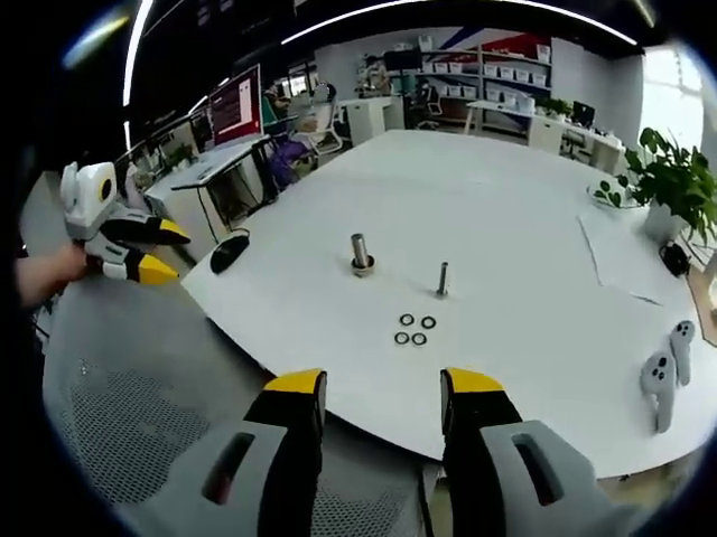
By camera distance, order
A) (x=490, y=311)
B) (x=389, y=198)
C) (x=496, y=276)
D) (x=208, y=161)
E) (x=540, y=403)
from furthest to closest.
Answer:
(x=208, y=161), (x=389, y=198), (x=496, y=276), (x=490, y=311), (x=540, y=403)

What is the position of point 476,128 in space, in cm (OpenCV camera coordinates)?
(220.5, -301.7, 412.9)

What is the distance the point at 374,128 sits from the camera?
3257mm

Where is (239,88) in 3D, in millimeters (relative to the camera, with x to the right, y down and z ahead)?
(-442, -584, 509)

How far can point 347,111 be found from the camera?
3163 mm

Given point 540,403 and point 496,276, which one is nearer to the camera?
point 540,403

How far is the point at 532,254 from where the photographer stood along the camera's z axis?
1.163 ft

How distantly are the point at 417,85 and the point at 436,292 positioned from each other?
197.25 inches

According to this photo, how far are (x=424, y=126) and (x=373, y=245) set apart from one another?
4.74m

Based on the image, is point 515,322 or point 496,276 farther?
point 496,276

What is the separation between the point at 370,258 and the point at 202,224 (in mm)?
1982

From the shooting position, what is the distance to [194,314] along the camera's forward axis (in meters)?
0.36

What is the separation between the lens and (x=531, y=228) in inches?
15.96

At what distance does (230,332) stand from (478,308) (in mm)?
377

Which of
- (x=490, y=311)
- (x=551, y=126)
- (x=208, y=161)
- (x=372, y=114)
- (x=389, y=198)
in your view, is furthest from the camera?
(x=372, y=114)

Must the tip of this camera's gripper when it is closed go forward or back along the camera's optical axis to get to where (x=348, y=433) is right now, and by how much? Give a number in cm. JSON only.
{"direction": "forward", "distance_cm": 8.3}

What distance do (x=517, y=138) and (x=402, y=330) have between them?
5.14m

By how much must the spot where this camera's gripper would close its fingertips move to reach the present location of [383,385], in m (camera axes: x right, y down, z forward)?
(-0.001, 0.078, 0.116)

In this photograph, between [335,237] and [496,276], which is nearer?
[496,276]

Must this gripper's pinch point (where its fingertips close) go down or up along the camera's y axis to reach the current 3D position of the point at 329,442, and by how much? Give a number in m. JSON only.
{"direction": "down", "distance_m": 0.136}

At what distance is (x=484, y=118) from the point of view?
4030mm

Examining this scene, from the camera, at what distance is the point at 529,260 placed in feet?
1.14

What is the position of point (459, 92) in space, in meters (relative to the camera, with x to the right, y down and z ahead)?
(1.881, -3.874, 3.916)

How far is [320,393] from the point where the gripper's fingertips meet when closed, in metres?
0.05

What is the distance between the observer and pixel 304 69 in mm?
4015

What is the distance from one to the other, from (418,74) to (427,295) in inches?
234.63

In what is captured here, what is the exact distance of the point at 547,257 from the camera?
0.34m
